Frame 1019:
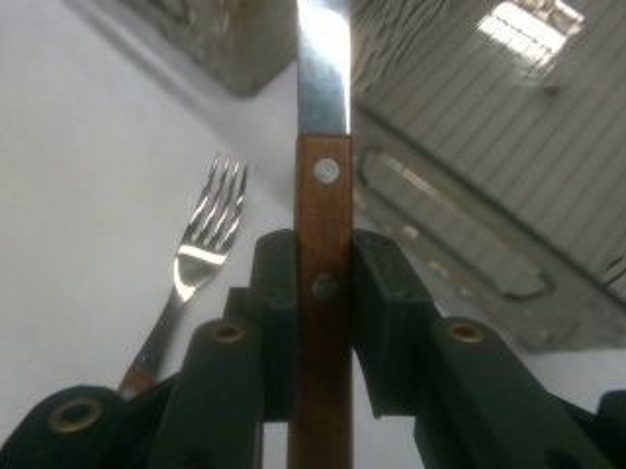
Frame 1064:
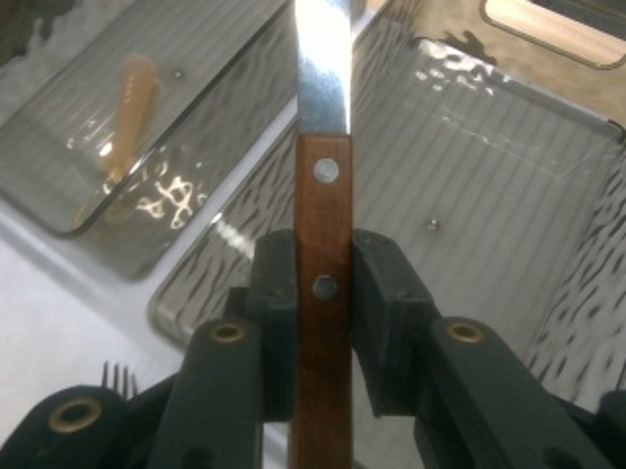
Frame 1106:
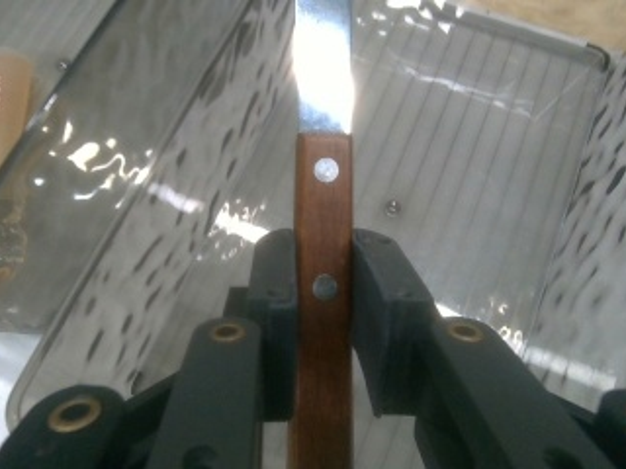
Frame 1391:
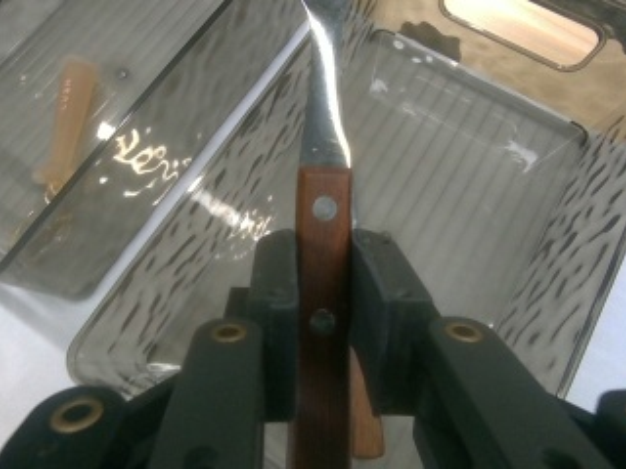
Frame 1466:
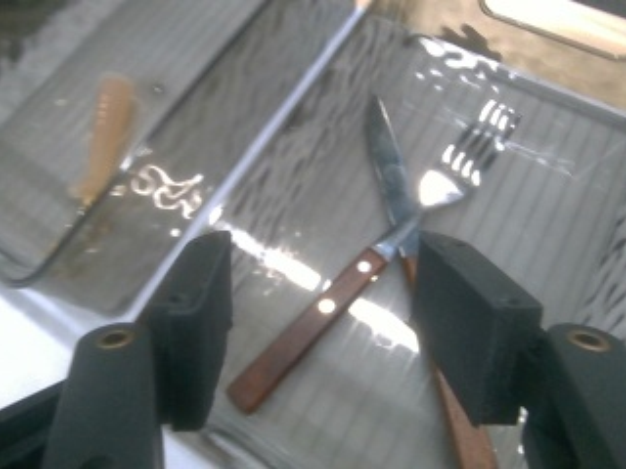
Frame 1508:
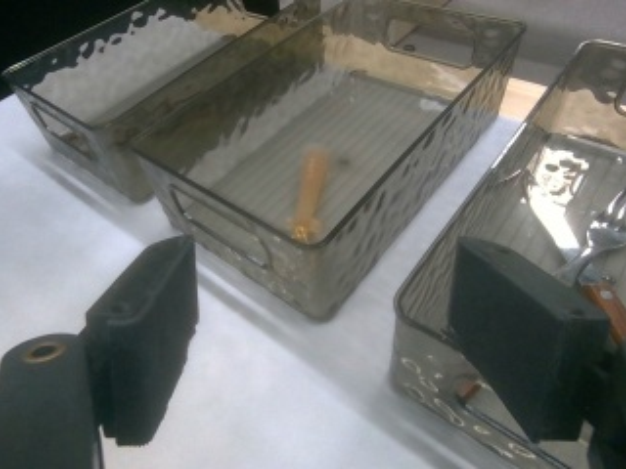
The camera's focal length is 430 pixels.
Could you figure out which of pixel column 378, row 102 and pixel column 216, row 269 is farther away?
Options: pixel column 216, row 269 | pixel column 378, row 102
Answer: pixel column 378, row 102
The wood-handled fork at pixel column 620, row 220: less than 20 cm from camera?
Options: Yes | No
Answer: No
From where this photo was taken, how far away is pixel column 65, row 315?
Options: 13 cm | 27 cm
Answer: 27 cm
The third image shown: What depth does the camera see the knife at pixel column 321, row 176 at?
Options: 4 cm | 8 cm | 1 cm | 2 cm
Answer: 8 cm
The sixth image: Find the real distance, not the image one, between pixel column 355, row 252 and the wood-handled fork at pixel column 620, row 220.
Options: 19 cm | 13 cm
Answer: 19 cm
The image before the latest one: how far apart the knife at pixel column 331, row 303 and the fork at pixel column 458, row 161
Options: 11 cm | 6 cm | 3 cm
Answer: 11 cm
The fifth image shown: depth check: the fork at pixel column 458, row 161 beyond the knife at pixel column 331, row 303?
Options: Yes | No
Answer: Yes
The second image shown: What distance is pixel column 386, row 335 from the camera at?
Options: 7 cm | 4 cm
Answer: 7 cm
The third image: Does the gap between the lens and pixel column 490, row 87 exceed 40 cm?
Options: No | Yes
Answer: No
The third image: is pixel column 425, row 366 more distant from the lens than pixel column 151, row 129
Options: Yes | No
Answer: No
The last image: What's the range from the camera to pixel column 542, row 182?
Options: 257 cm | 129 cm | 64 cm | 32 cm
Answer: 32 cm
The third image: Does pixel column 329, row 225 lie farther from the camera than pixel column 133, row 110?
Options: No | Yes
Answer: No
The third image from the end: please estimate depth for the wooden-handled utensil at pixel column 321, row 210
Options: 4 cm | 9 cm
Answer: 9 cm
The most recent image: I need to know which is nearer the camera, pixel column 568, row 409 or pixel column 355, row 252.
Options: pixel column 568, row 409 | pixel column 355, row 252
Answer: pixel column 568, row 409
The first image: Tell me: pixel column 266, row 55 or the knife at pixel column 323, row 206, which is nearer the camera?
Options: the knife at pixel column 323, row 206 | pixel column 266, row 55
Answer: the knife at pixel column 323, row 206
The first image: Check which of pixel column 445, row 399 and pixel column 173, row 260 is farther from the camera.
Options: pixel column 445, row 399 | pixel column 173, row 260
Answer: pixel column 173, row 260
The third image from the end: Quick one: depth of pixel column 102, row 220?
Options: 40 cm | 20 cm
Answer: 20 cm
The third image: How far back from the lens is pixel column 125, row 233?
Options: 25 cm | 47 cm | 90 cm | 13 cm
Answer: 13 cm
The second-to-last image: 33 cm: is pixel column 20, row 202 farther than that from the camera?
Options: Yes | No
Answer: No
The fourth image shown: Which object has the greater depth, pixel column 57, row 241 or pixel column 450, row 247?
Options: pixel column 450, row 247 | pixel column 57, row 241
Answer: pixel column 450, row 247
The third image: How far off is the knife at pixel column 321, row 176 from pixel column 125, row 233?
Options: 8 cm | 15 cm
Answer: 8 cm
